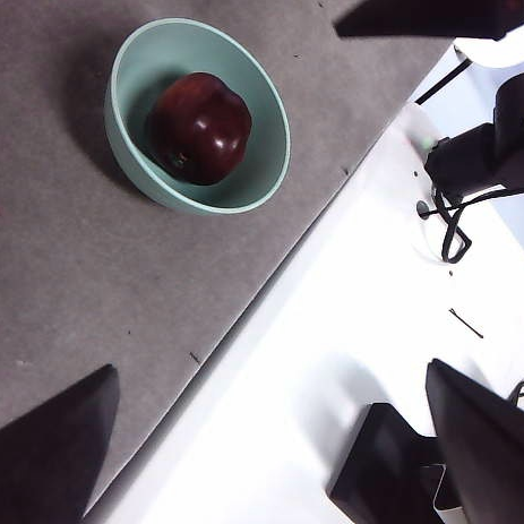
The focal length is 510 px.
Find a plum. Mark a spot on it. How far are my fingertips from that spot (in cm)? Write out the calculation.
Where the fingertips would meet: pixel (278, 376), depth: about 12.3 cm
Plum: pixel (200, 129), depth: about 30.7 cm
Forward = object depth - fingertip depth = 30.7 - 12.3 = 18.4 cm
Right of the fingertips: about -4.5 cm
Down from the fingertips: about -10.3 cm
Distance = sqrt(forward^2 + right^2 + down^2) = sqrt(18.4^2 + (-4.5)^2 + (-10.3)^2) = 21.6 cm
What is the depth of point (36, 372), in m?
0.270
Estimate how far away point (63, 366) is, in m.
0.278
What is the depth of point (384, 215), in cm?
47.4
